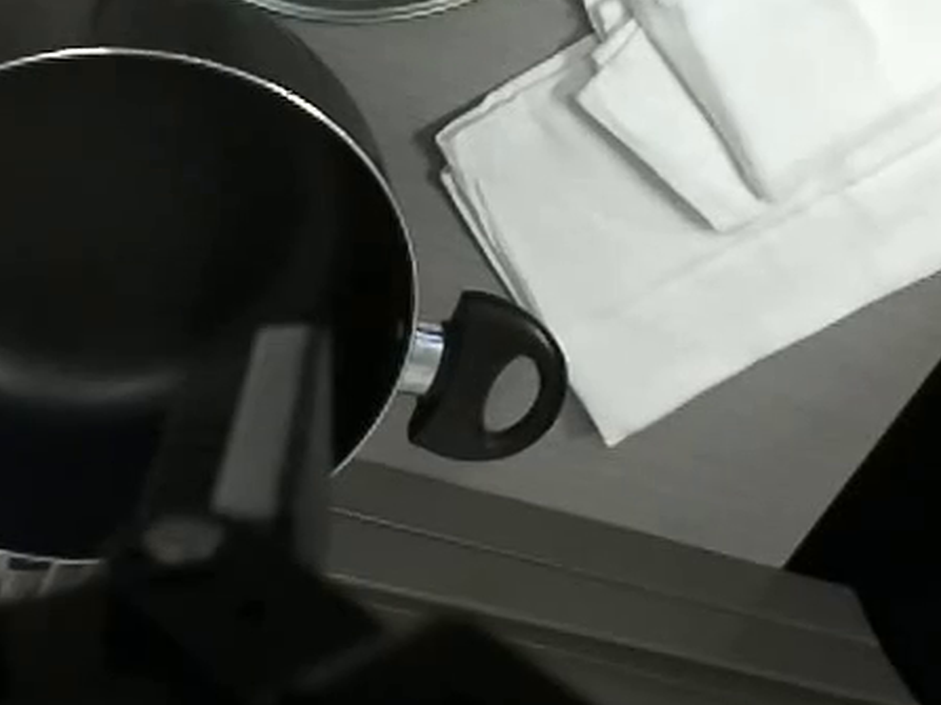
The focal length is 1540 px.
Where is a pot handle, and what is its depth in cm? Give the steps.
Location: (495, 333)
Edges: (433, 373), (567, 386)
Size in pixels = sqrt((567 - 433)^2 + (386 - 373)^2) = 135 px
Real size ≈ 5.8 cm
Distance = focal length * real size / size in pixels = 1540 * 5.8 / 135 = 66.2 cm
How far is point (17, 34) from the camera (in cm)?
56.2
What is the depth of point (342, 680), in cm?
9.4
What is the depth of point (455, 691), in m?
0.093
